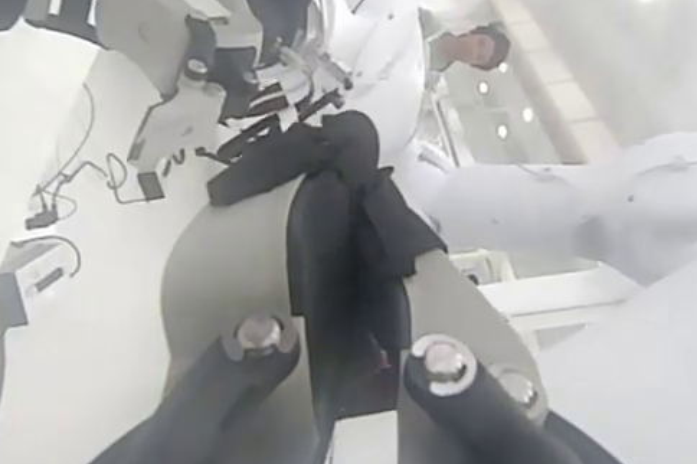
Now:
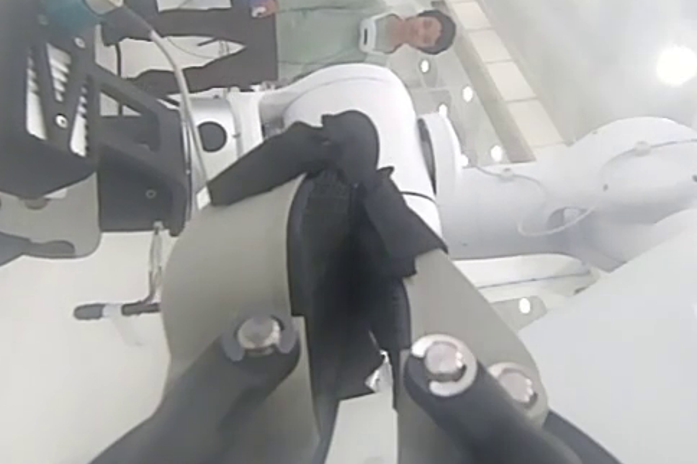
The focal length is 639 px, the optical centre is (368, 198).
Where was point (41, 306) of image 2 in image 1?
[107, 323]
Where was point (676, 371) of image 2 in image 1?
out of view
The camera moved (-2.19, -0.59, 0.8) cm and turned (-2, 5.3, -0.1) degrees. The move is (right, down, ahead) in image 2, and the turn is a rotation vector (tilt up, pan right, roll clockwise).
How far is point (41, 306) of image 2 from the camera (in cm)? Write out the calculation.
Match in image 1: (107, 323)
Lens distortion: small
Without the rotation = (107, 323) rotated by (2, -5.3, 0.1) degrees = (37, 304)
Parallax in x = 37 − 41 = -4 px, too small to triangulate
Depth ≈ 192.0 cm
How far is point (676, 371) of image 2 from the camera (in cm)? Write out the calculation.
Match in image 1: out of view, so can't triangulate
Depth ≈ 36.6 cm
